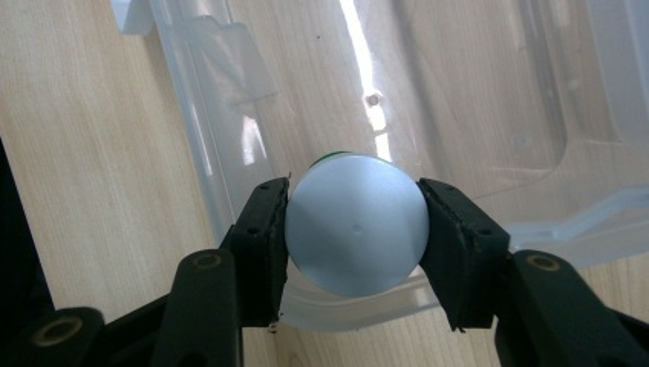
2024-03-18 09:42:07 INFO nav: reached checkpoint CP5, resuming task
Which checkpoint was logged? CP5
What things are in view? Gripper fingers, a round pale-topped object, a bin, a wood-look surface
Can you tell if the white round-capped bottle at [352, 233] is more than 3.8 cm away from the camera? yes
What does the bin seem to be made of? It seems to be made of clear plastic.
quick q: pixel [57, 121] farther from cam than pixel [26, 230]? no
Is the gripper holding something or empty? Holding something
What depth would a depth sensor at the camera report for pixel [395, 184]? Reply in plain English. The camera is separated from pixel [395, 184] by 8.8 cm.
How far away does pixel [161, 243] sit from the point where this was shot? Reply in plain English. Seen from the camera, pixel [161, 243] lies at a depth of 20.1 cm.
